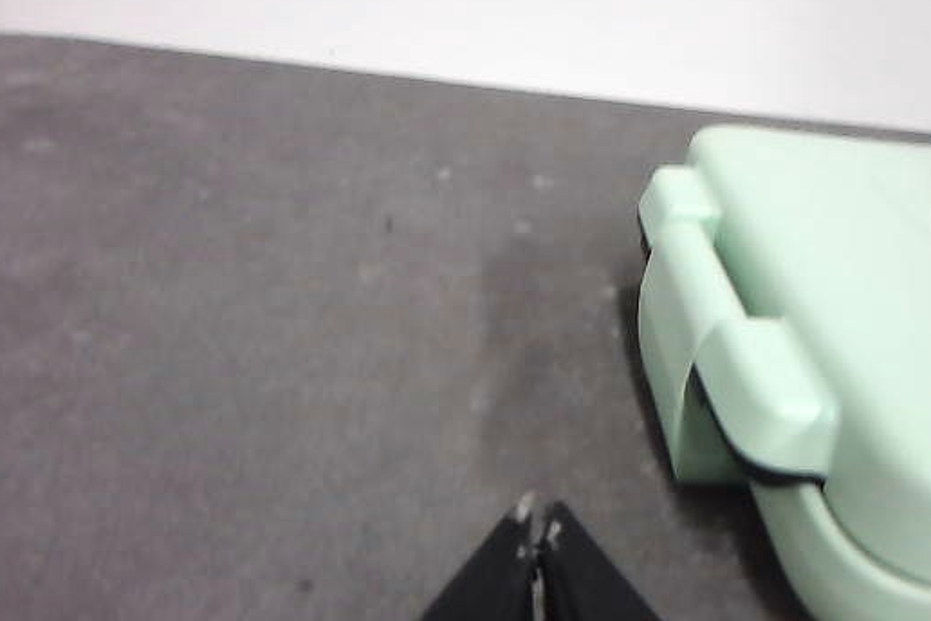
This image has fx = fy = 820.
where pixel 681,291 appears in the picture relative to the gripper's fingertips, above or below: above
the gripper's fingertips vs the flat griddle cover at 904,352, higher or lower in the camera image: lower
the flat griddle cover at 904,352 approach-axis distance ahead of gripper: 115 millimetres
